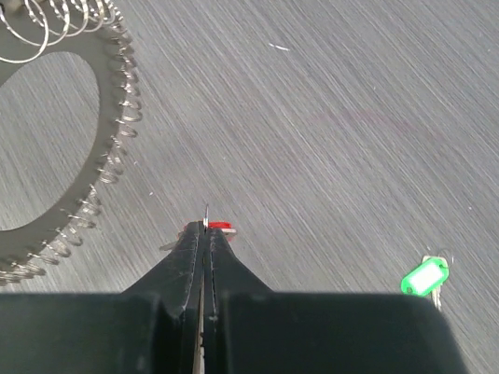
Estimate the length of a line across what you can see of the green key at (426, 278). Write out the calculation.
Real span ≈ 2.4 cm
Edge pixels: (416, 268), (436, 288)
Apparent span = √((436 - 416)² + (288 - 268)²) = 28 px
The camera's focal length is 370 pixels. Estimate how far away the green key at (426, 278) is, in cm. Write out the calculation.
Distance = focal length · real span / apparent span = 370 · 2.4 / 28 = 31.7 cm
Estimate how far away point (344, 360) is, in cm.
3.1
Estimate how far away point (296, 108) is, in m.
0.376
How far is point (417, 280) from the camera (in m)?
0.327
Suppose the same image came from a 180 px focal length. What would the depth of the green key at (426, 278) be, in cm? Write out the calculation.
Distance = focal length · real span / apparent span = 180 · 2.4 / 28 = 15.4 cm
